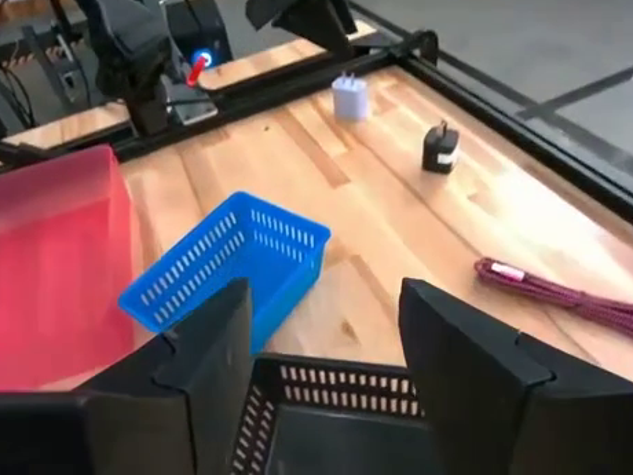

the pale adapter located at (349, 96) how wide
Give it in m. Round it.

Approximately 0.04 m

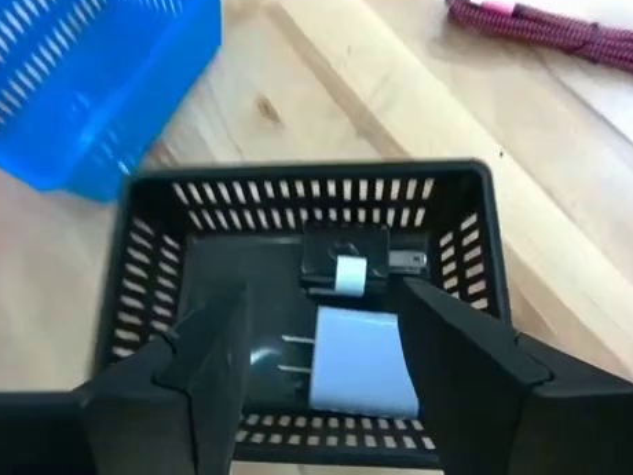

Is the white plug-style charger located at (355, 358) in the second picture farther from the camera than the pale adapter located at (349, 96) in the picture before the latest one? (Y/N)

N

